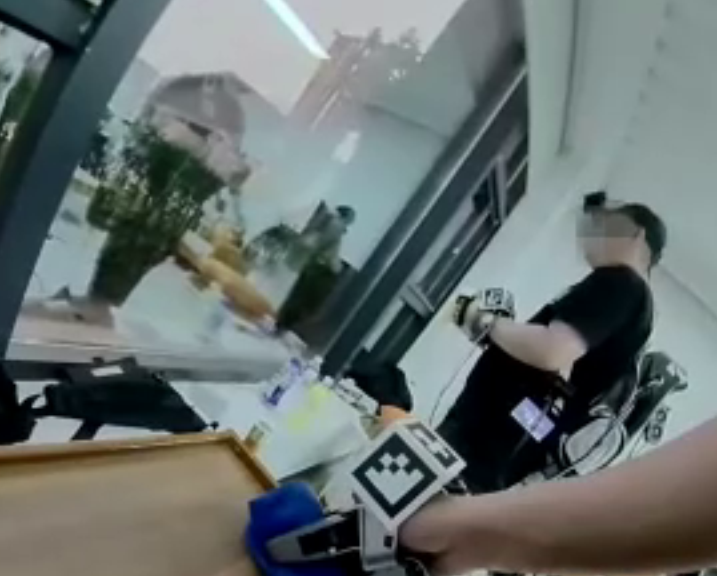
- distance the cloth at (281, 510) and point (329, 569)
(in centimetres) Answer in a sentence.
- The actual distance between the cloth at (281, 510) and point (329, 569) is close to 7 centimetres.
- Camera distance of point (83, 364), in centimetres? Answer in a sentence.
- The distance between the lens and point (83, 364) is 75 centimetres.
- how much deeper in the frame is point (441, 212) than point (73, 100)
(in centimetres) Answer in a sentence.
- The depth gap between point (73, 100) and the farther point (441, 212) is 158 centimetres.
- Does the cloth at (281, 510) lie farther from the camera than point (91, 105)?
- No.
